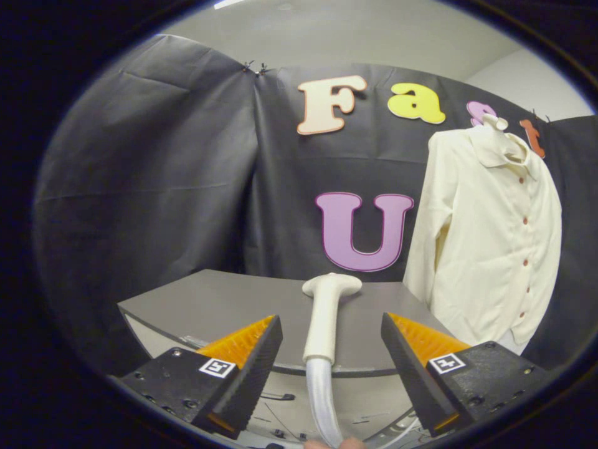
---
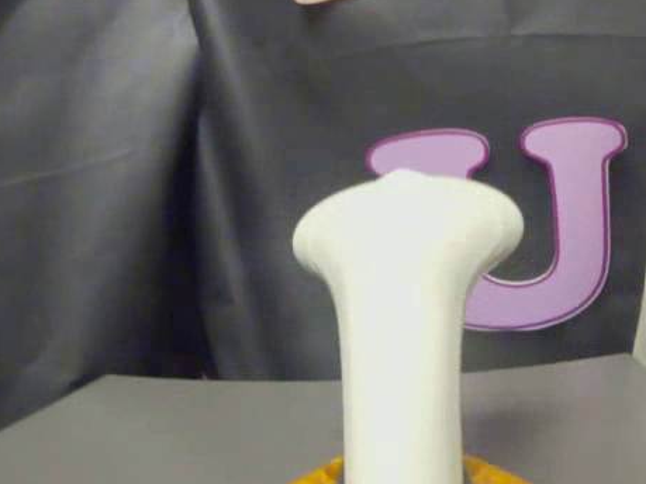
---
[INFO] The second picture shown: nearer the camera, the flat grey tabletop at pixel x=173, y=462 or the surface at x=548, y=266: The flat grey tabletop at pixel x=173, y=462
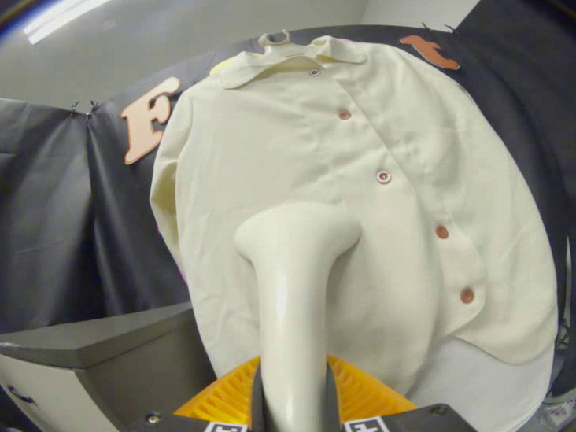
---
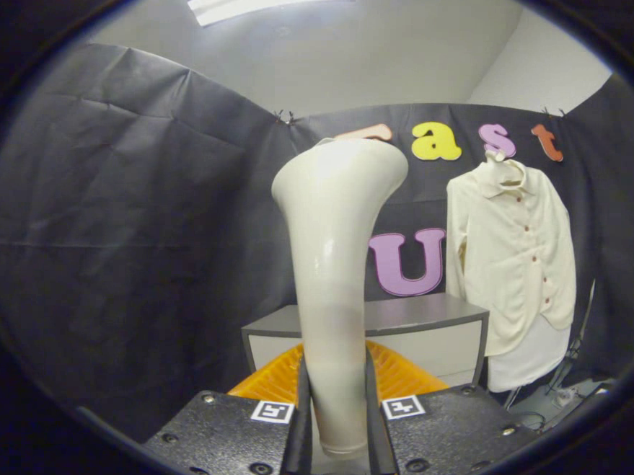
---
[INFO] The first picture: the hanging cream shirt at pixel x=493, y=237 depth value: 9 inches
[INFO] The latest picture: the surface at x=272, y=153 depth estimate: 36 inches
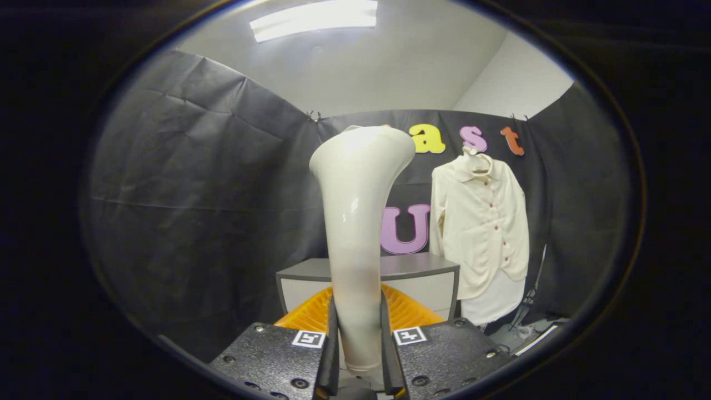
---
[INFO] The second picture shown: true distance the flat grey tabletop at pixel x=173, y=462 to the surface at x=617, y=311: 22 inches
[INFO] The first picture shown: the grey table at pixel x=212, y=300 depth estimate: 13 inches
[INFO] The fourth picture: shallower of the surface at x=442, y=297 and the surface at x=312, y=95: The surface at x=442, y=297
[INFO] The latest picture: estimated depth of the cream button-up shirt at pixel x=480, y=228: 22 inches
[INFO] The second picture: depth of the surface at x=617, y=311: 20 inches
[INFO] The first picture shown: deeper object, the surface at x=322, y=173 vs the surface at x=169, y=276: The surface at x=322, y=173
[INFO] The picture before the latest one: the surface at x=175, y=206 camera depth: 21 inches
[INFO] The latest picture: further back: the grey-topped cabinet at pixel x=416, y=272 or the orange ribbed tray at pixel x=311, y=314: The grey-topped cabinet
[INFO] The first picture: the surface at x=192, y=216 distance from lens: 20 inches
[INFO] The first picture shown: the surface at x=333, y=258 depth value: 27 inches
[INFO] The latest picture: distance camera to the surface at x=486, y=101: 56 inches
